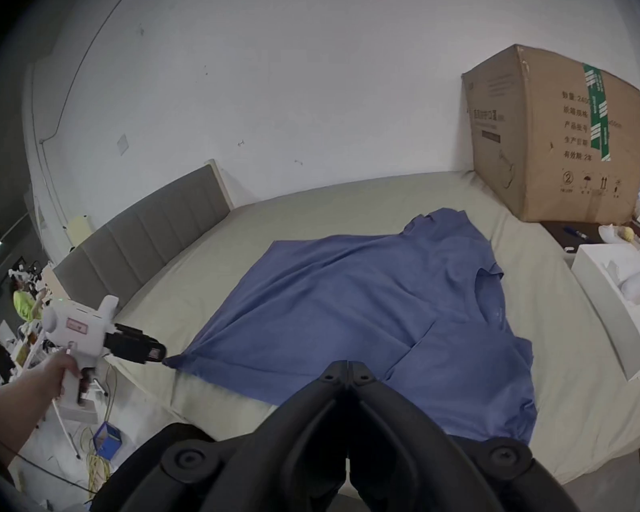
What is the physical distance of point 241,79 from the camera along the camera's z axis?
3.344 feet

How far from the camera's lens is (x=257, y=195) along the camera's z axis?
1.443 m

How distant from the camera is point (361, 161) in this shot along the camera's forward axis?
1.121m

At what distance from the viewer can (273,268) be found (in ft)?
2.028

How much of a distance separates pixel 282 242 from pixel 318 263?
0.734ft

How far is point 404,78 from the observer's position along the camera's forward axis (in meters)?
0.811

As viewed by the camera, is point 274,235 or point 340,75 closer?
point 274,235

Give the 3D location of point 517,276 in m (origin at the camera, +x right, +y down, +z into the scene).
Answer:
(0.383, 0.034, 0.331)

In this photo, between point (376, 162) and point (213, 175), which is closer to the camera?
point (376, 162)

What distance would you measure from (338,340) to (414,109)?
1073 millimetres

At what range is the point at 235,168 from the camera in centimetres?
137.4

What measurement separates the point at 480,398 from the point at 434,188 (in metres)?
0.805

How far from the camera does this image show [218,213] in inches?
54.92

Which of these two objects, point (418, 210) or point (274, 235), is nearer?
point (418, 210)

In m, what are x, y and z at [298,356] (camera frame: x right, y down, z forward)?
(-0.038, 0.163, 0.348)

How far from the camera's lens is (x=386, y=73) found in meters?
0.823

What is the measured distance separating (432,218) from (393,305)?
29.2 centimetres

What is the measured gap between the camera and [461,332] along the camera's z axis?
274 millimetres

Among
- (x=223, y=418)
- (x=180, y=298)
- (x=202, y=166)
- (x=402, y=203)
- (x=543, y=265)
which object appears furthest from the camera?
(x=202, y=166)

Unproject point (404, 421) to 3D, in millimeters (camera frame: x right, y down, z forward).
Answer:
(25, 51, 55)

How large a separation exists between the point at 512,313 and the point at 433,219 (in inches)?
12.65

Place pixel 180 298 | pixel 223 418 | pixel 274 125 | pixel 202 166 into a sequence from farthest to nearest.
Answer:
pixel 202 166 > pixel 274 125 > pixel 180 298 > pixel 223 418

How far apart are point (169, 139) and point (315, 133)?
1173 millimetres
